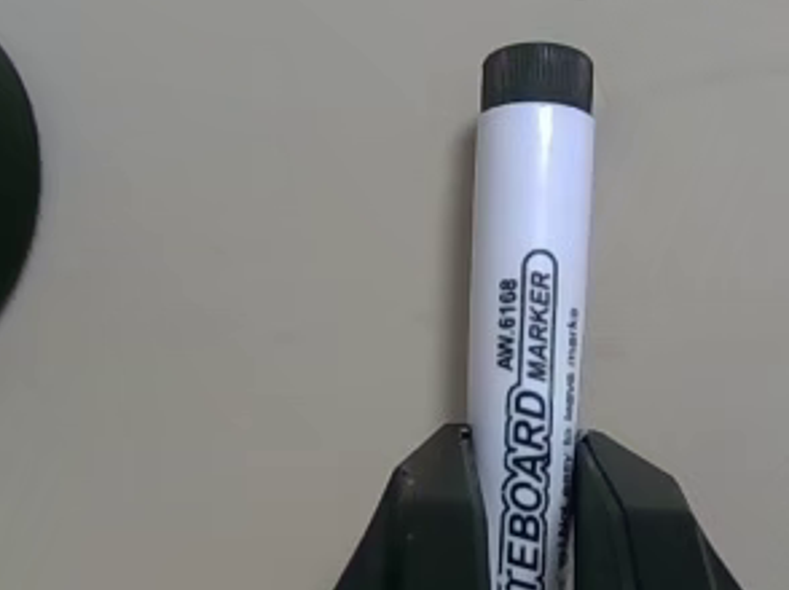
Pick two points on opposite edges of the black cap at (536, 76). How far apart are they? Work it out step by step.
True span ≈ 1.3 cm
Edges: (485, 74), (592, 80)
Span in the image = √((592 - 485)² + (80 - 74)²) = 107 px
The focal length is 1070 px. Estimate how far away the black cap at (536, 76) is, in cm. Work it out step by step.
Depth = focal length × true span / span in the image = 1070 × 1.3 / 107 = 13.0 cm
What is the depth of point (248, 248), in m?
0.145
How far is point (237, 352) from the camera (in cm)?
14.5
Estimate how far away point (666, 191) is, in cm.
13.5
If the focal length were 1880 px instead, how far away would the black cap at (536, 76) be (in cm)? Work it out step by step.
Depth = focal length × true span / span in the image = 1880 × 1.3 / 107 = 22.8 cm
